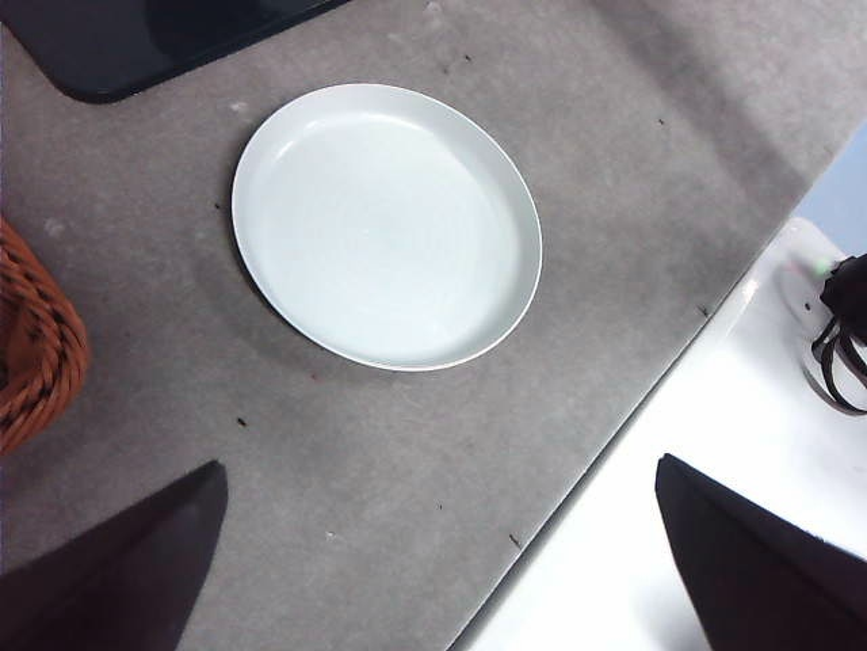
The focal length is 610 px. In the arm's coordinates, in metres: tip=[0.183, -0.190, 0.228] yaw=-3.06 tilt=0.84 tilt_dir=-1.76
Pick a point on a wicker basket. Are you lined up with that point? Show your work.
Wicker basket: at (44, 339)
Where the gripper would land, going straight down: (326, 562)
Offset right in the picture ≈ -0.122 m
Offset up in the picture ≈ 0.072 m
Picture right, in the arm's axes = (cos(yaw), sin(yaw)) = (cos(-3.06), sin(-3.06)) = (-0.997, -0.082)
Picture up, in the arm's axes = (-sin(yaw), cos(yaw)) = (0.082, -0.997)
Move = offset right × picture right + offset up × picture up = -0.122 × (-0.997, -0.082) + 0.072 × (0.082, -0.997) = (0.128, -0.062) m
Target = tip + move = (0.183, -0.190) + (0.128, -0.062) = (0.311, -0.252) m
Distance to move = √(0.128² + (-0.062)²) = 0.142 m
Lined up (within 0.02 m)? 0.142 ≥ 0.02, so no
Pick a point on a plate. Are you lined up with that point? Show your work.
Plate: at (386, 220)
Where the gripper would land, going straight down: (326, 562)
Offset right in the picture ≈ 0.019 m
Offset up in the picture ≈ 0.193 m
Picture right, in the arm's axes = (cos(yaw), sin(yaw)) = (cos(-3.06), sin(-3.06)) = (-0.997, -0.082)
Picture up, in the arm's axes = (-sin(yaw), cos(yaw)) = (0.082, -0.997)
Move = offset right × picture right + offset up × picture up = 0.019 × (-0.997, -0.082) + 0.193 × (0.082, -0.997) = (-0.003, -0.194) m
Target = tip + move = (0.183, -0.190) + (-0.003, -0.194) = (0.180, -0.384) m
Distance to move = √((-0.003)² + (-0.194)²) = 0.194 m
Lined up (within 0.02 m)? 0.194 ≥ 0.02, so no
